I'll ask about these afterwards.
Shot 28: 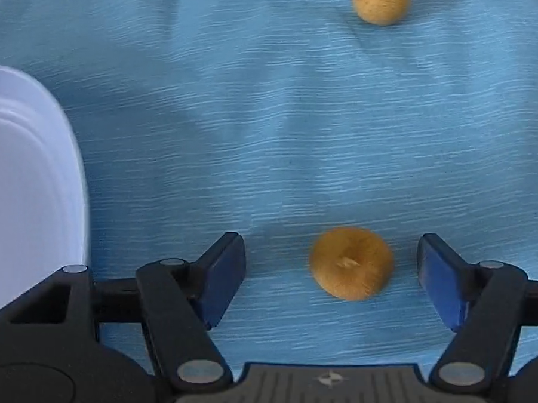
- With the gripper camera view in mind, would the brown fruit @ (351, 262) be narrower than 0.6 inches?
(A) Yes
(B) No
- B
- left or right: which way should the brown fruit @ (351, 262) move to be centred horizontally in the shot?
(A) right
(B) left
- B
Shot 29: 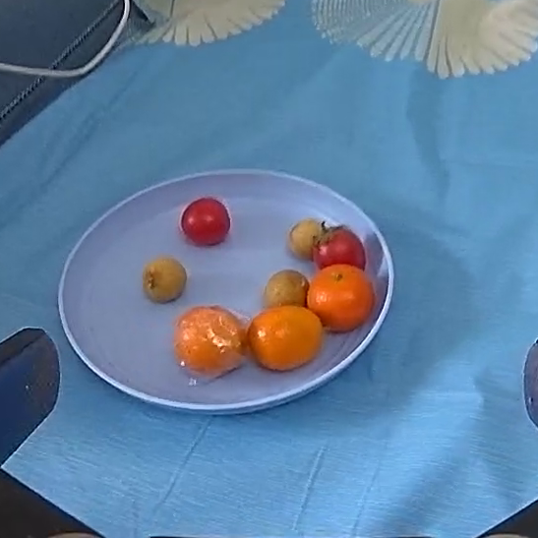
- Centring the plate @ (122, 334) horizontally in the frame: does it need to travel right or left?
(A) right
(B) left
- A
